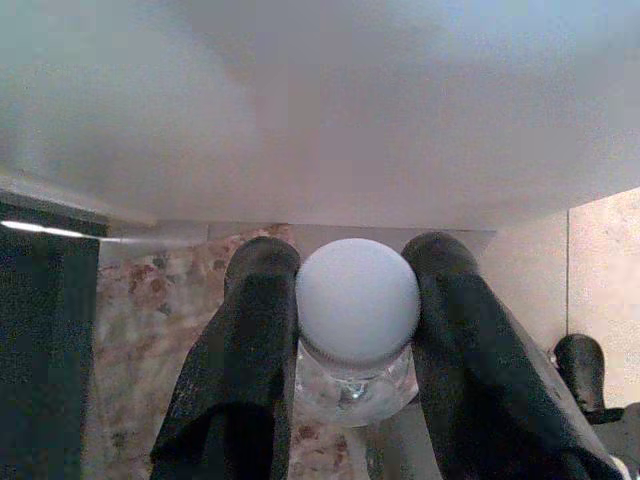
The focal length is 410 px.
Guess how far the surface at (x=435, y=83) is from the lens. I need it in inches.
5.8

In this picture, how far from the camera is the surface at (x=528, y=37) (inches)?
4.6

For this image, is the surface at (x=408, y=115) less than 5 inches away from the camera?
No.

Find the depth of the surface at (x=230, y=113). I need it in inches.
7.3

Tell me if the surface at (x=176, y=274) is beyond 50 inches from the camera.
No.

